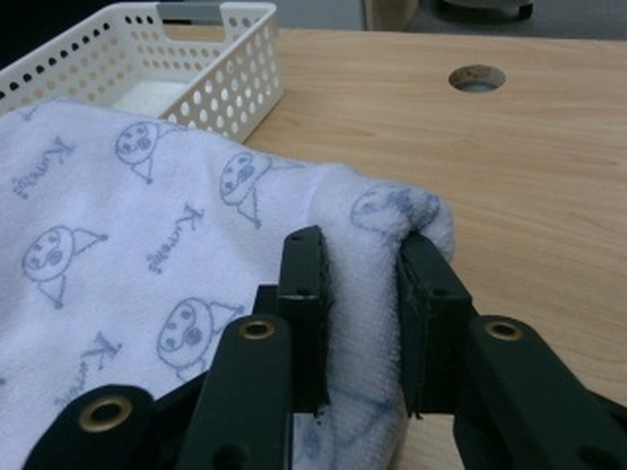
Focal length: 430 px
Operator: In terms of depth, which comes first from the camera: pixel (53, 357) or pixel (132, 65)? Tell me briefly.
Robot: Between pixel (53, 357) and pixel (132, 65), the one closer to the camera is pixel (53, 357).
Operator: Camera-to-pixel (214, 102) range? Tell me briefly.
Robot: Measured from the camera, pixel (214, 102) is 0.336m away.
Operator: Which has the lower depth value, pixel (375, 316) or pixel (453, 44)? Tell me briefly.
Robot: Comparing pixel (375, 316) and pixel (453, 44), the smaller distance from the camera belongs to pixel (375, 316).
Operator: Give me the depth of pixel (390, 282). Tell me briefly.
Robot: Pixel (390, 282) appears at a camera distance of 0.085m.
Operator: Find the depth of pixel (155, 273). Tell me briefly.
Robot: From the lens, pixel (155, 273) is about 0.118m away.
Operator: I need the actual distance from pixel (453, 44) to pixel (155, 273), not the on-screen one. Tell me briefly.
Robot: Pixel (453, 44) and pixel (155, 273) sit about 0.425m from each other.
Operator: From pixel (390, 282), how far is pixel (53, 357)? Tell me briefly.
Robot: The direct distance between pixel (390, 282) and pixel (53, 357) works out to 0.091m.
